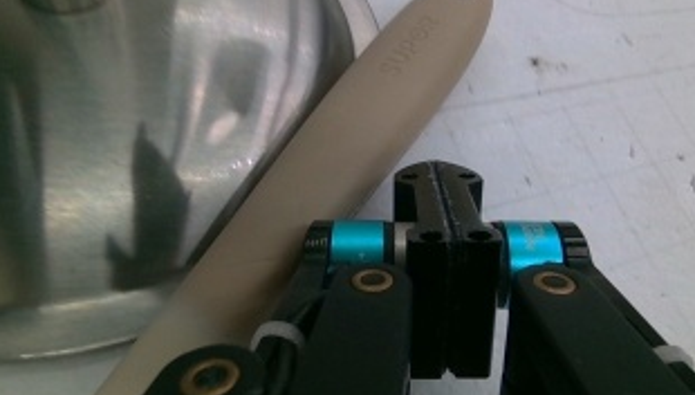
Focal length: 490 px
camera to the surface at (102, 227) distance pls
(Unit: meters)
0.100 m
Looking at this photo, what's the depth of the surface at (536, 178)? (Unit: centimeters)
12.9 cm
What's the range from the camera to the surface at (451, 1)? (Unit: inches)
4.6 in
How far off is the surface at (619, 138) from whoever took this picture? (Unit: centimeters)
14.0 cm
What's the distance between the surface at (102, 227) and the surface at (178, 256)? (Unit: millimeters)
15 mm
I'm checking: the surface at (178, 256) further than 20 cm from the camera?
no
